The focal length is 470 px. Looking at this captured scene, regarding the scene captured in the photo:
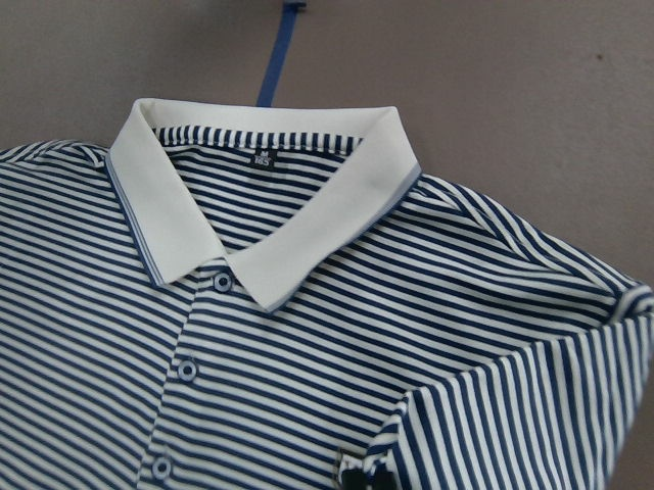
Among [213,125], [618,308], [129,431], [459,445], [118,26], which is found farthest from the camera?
[118,26]

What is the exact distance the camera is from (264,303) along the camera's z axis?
247mm

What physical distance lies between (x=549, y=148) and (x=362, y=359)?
14.9cm

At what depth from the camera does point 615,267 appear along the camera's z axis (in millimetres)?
233

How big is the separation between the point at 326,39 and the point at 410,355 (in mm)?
198

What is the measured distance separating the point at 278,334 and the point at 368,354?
0.161 ft

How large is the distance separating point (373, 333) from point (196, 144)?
6.02 inches

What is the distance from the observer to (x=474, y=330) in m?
0.23

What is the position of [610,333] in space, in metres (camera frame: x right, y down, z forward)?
(0.123, 0.039, 0.205)

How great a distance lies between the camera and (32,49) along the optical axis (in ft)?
1.11

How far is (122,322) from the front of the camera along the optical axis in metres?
0.27

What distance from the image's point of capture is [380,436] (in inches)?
7.22

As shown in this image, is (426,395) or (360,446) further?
(360,446)

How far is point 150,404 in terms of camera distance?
25.0 cm

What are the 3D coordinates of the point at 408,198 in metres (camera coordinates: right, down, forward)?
(0.042, -0.024, 0.249)

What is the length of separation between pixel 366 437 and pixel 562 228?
0.14 metres

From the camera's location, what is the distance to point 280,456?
23.1cm

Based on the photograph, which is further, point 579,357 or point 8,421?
point 8,421

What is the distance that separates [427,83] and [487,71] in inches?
1.34

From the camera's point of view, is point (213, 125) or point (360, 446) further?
point (213, 125)

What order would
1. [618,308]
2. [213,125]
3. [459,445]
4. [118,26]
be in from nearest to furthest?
1. [459,445]
2. [618,308]
3. [213,125]
4. [118,26]

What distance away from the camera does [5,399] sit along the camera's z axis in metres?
0.27

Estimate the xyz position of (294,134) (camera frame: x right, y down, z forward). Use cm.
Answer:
(-1.9, -6.3, 27.2)
